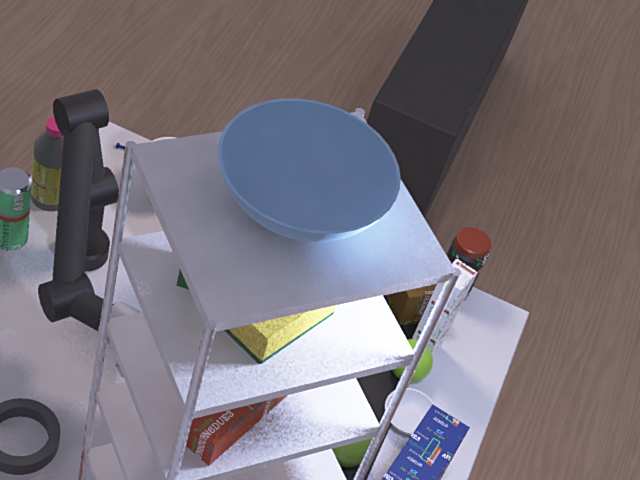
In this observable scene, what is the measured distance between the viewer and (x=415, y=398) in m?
1.823

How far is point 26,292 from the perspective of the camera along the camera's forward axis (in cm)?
181.3

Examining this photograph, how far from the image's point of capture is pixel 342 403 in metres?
1.305

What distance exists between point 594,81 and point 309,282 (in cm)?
256.3

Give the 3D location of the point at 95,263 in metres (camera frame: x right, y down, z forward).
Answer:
(-0.337, 0.035, 1.850)

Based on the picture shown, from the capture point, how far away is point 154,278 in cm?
119.0

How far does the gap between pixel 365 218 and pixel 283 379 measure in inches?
6.92

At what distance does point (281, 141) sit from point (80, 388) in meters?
0.726

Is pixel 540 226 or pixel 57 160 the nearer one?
pixel 57 160

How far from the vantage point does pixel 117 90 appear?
300.7cm

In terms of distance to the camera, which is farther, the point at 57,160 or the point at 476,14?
the point at 476,14

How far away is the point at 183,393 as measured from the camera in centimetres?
111.1

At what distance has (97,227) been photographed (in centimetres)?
181.4

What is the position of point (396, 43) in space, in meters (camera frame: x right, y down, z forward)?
(0.209, -0.537, 3.367)

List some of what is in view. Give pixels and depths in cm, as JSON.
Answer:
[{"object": "can", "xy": [14, 208], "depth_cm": 178.3}, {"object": "bottle", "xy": [47, 168], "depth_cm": 185.3}]

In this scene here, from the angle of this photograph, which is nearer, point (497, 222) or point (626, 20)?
point (497, 222)

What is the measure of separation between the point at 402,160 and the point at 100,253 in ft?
3.288

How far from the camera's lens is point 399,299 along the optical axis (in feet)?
6.254
